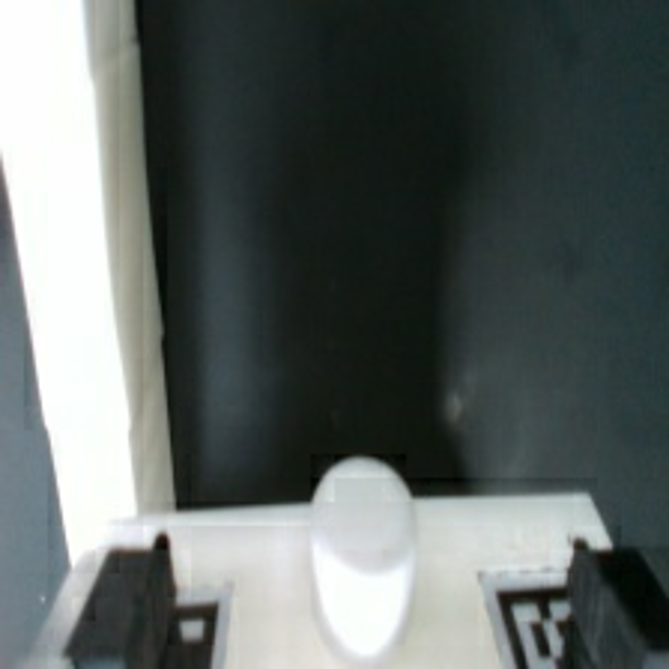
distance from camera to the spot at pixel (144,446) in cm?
14 centimetres.
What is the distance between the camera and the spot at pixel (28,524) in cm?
17 centimetres.
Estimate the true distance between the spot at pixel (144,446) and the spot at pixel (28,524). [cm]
6 centimetres.
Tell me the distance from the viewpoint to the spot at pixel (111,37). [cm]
11 centimetres.
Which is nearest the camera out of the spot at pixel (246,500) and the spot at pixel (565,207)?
The spot at pixel (565,207).
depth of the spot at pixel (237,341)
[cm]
15 centimetres.
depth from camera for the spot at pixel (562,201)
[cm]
14 centimetres.
